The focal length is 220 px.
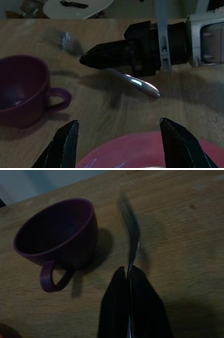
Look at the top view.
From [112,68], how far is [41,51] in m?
0.175

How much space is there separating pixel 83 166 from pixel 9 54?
0.301 m

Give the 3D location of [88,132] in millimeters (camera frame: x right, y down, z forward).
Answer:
(-31, 65, 279)

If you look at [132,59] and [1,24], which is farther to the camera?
[1,24]

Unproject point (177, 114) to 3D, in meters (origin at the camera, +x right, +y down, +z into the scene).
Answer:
(0.090, 0.041, 0.296)

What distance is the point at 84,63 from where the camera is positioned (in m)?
0.312

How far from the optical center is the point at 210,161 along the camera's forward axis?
0.242ft

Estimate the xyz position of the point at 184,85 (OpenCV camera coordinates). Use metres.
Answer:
(0.111, 0.002, 0.336)

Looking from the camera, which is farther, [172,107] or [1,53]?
[1,53]

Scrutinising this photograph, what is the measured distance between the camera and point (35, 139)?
27.4 cm

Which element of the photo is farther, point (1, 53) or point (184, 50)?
point (1, 53)

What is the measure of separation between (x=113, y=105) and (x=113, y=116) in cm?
2.1

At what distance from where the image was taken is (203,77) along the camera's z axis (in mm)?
347

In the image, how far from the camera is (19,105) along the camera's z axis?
241 millimetres

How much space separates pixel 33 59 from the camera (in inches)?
11.58

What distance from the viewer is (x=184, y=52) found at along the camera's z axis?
0.267 m

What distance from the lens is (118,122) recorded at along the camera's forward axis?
289mm

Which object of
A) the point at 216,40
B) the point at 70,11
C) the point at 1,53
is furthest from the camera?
the point at 70,11

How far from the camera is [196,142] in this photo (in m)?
0.082

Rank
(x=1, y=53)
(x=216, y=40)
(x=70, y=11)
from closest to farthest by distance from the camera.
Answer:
(x=216, y=40) → (x=1, y=53) → (x=70, y=11)

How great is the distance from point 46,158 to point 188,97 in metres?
0.279

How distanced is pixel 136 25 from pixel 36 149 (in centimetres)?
20.1

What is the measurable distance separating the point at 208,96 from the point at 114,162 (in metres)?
0.175
